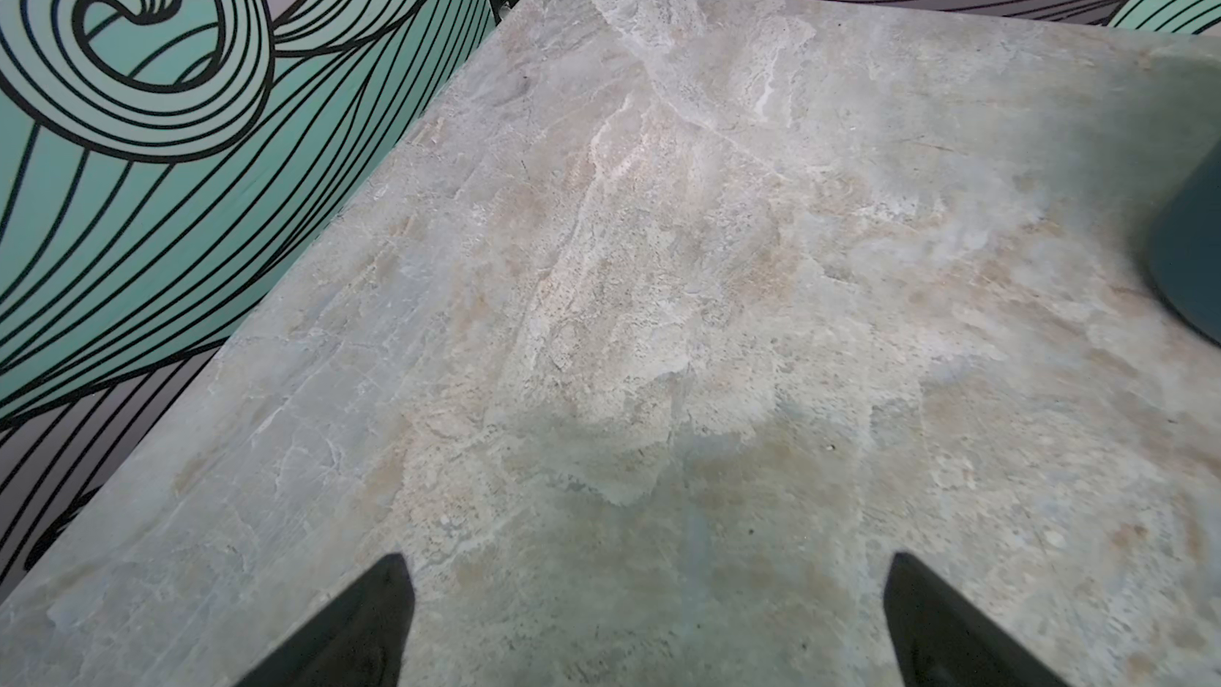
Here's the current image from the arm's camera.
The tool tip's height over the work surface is 6.7 cm.
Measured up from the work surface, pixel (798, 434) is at 0.0 cm.
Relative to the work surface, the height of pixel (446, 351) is 0.0 cm.
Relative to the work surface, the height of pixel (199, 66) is 5.6 cm.
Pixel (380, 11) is 2.5 cm above the work surface.
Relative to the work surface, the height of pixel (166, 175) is 3.1 cm.
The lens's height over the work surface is 17.4 cm.
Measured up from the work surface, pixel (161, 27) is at 7.5 cm.
